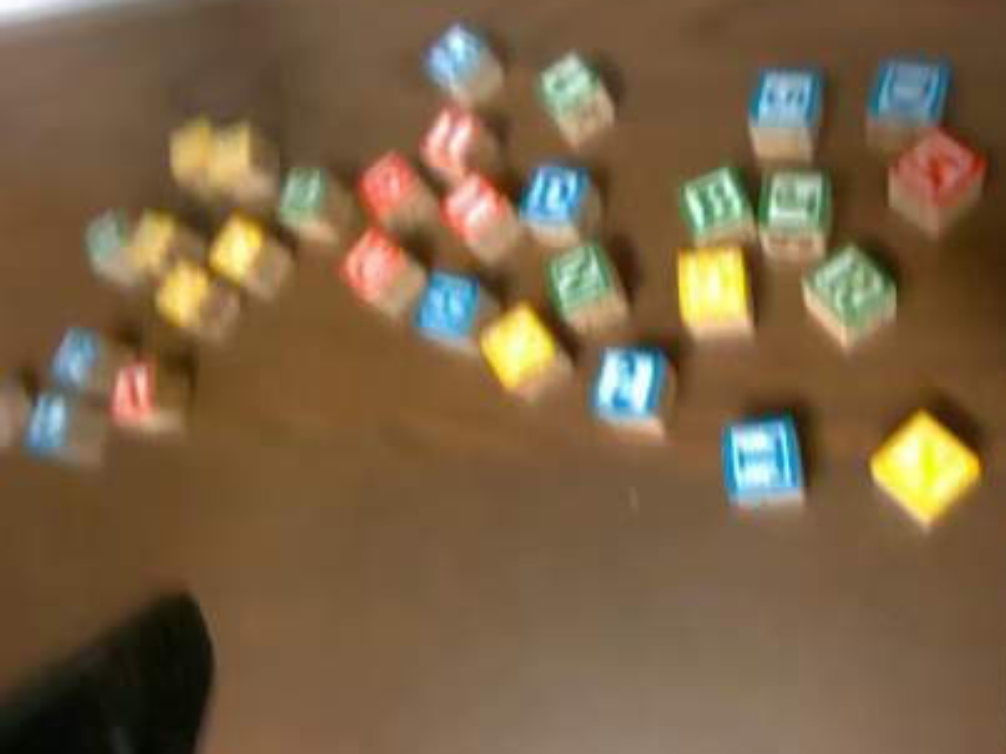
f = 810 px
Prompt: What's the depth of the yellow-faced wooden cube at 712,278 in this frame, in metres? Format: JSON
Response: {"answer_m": 0.374}

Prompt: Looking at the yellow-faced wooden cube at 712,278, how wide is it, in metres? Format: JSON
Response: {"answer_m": 0.032}

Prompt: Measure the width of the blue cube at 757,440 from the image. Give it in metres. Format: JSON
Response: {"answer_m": 0.031}

